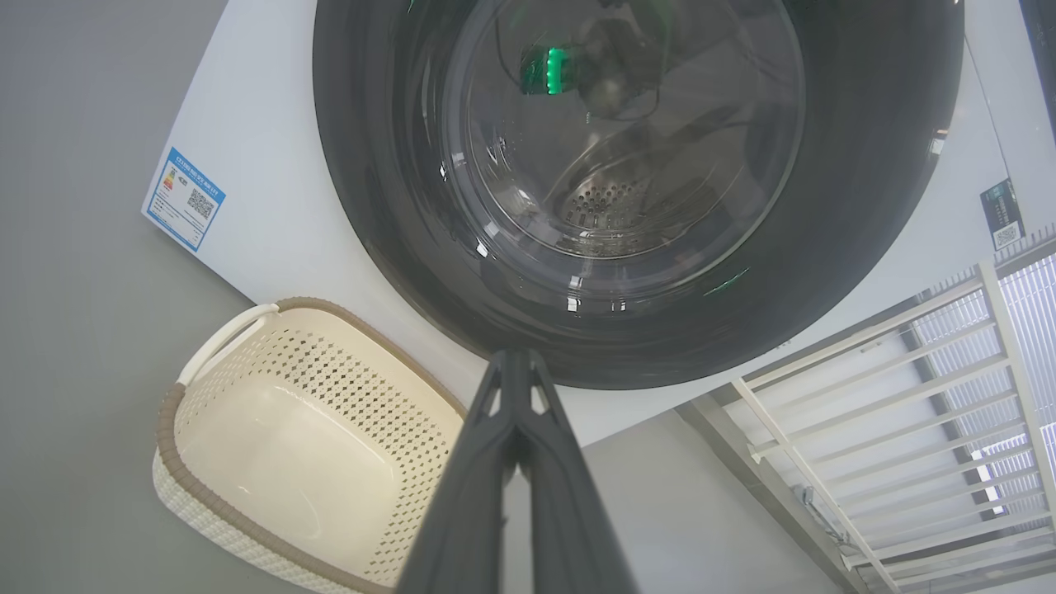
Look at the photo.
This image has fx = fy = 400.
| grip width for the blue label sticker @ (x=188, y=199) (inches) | 2.7 |
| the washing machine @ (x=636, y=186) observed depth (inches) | 14.9 |
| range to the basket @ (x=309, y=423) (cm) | 50.7 |
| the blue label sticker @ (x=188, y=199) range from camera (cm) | 42.8 |
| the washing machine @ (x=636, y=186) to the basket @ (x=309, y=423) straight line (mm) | 479 |
